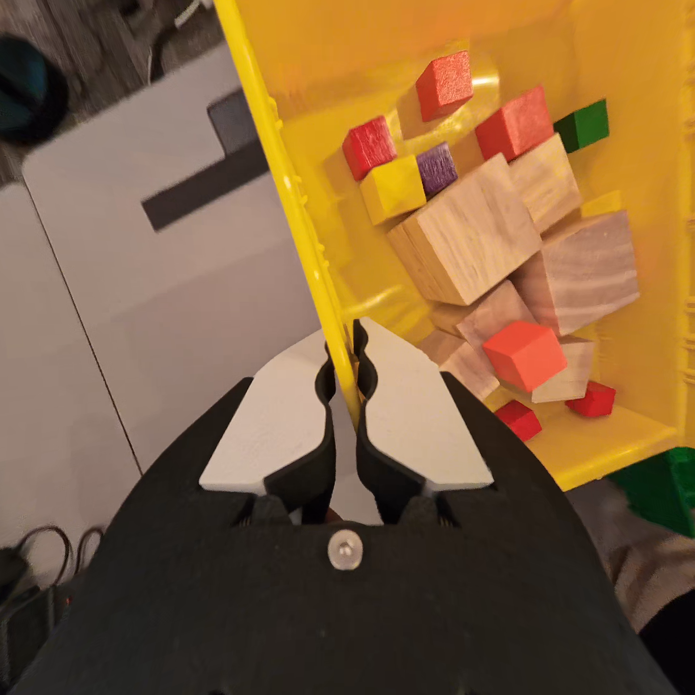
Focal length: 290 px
how much further back is the spot at <323, 98> compared to the spot at <144, 634>
I need it in inches. Digits only. -> 4.5
closer one? the spot at <569, 382> / the spot at <399, 201> -> spot at <399, 201>
Tell me the distance from the camera to the spot at <281, 387>. I need it in inches. Digits only. -> 3.5
Can you tell how much farther the camera is from the spot at <136, 126> than from the spot at <663, 234> in inches? Digits only. -> 8.9
